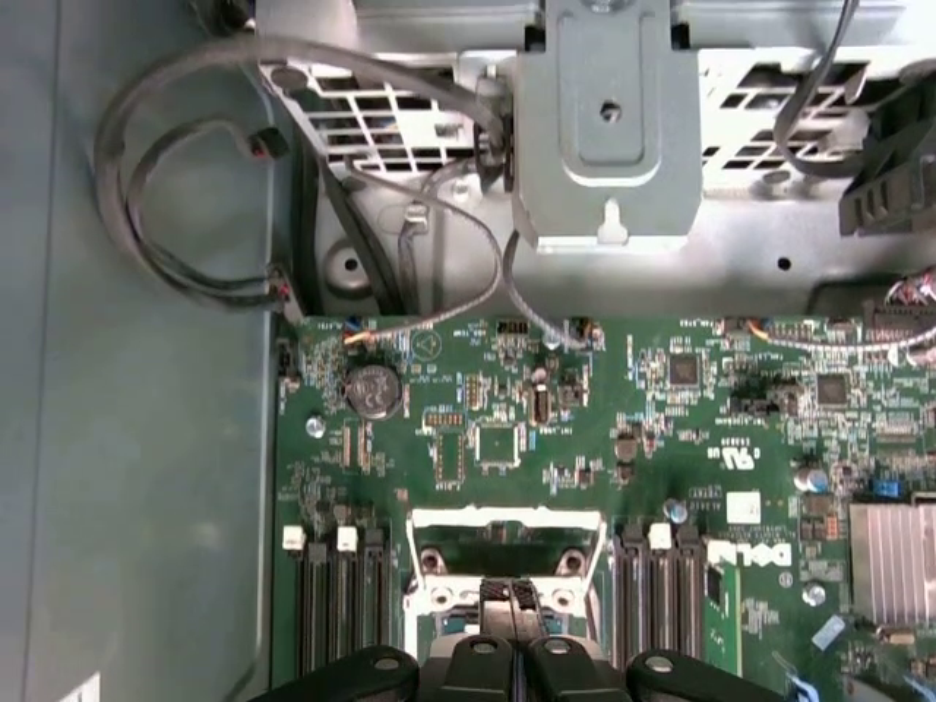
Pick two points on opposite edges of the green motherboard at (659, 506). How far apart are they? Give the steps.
Real size ≈ 23.8 cm
Edge pixels: (275, 497), (895, 512)
Apparent size = √((895 − 275)² + (512 − 497)²) = 620 px
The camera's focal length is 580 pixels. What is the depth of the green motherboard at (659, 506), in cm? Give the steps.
Distance from the camera = focal length × real size ÷ apparent size = 580 × 23.8 ÷ 620 = 22.3 cm
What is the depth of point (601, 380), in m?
0.23
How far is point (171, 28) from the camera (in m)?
0.16
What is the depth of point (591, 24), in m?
0.15
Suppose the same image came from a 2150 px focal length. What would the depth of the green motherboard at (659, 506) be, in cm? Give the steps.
Distance from the camera = focal length × real size ÷ apparent size = 2150 × 23.8 ÷ 620 = 82.5 cm
